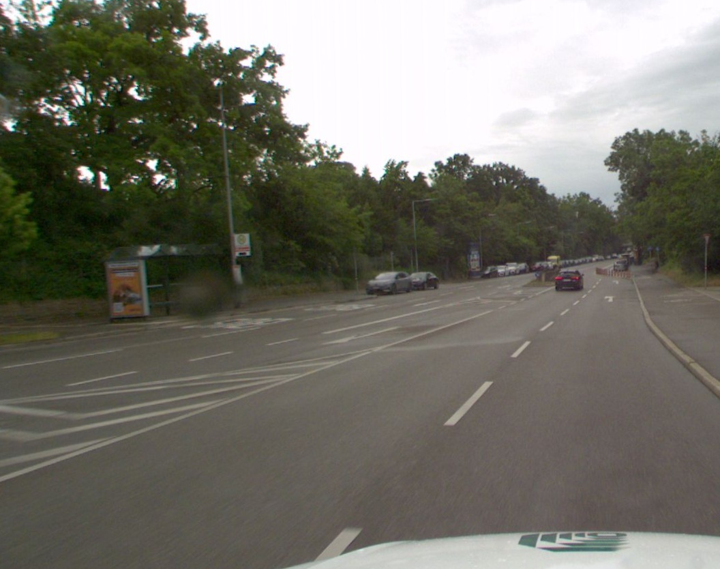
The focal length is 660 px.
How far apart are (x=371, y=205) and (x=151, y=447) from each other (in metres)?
61.3

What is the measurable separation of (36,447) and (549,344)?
10.1 metres

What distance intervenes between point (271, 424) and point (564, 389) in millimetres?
3749

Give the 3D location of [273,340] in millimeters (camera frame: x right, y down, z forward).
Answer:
(-1978, 1421, 18706)

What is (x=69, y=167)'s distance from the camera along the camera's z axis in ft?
102

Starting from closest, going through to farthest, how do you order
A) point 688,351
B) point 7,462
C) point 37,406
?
1. point 7,462
2. point 37,406
3. point 688,351

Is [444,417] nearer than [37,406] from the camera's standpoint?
Yes

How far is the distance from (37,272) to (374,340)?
1870 centimetres

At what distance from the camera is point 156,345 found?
18.6 m

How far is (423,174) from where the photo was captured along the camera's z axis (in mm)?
75255

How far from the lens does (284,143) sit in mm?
43078

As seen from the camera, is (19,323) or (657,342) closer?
(657,342)

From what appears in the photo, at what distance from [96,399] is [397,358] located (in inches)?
194

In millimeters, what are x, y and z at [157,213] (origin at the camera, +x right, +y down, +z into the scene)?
(-10298, -3902, 41563)

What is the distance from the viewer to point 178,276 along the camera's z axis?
3901 centimetres

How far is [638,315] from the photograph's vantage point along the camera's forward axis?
21782mm

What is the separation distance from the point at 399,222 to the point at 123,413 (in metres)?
59.6

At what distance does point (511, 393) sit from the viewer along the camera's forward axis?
8737 millimetres

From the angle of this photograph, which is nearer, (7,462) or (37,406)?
(7,462)

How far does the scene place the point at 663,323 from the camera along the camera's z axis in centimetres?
1771

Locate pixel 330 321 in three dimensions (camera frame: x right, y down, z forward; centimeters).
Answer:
(-76, 129, 2463)

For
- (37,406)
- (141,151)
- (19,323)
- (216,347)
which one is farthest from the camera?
(141,151)

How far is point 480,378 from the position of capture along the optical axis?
10.2m
